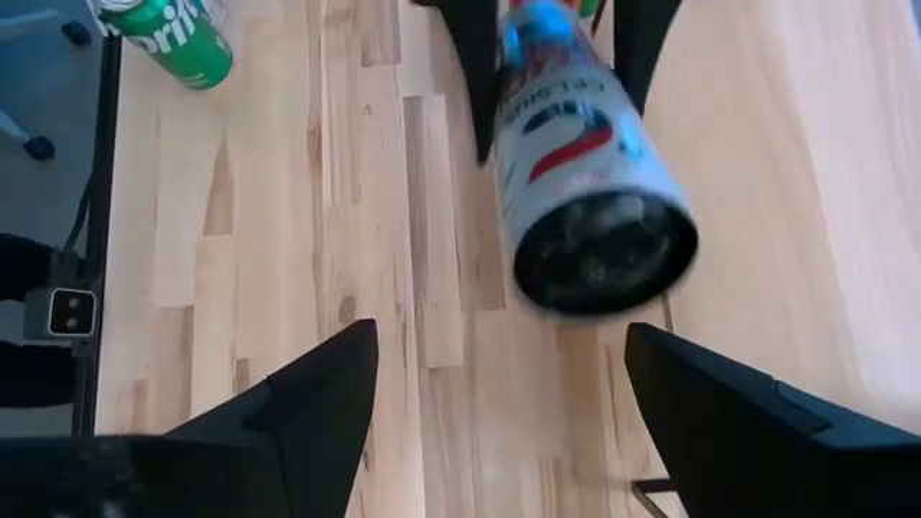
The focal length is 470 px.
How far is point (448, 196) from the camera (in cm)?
47.1
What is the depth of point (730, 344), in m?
0.29
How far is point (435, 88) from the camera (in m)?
0.49
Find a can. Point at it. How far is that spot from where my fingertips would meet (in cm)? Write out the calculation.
Where the fingertips would meet: at (515, 338), depth ≈ 10.9 cm
Can: at (596, 215), depth ≈ 12.4 cm
Ahead = object depth - fingertip depth = 12.4 - 10.9 = 1.5 cm
Right of the fingertips ≈ 2.3 cm
Down from the fingertips ≈ -3.0 cm
Straight-line distance = √(ahead² + right² + down²) = √(1.5² + 2.3² + (-3.0)²) = 4.1 cm
